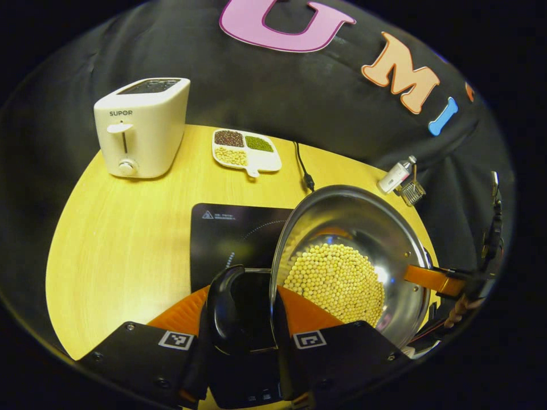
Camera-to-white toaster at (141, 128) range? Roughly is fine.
6 inches.
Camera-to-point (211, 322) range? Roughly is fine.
3 inches.
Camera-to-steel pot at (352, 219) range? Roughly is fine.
9 inches.
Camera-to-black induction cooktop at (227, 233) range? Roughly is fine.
8 inches.
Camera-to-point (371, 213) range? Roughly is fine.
9 inches.
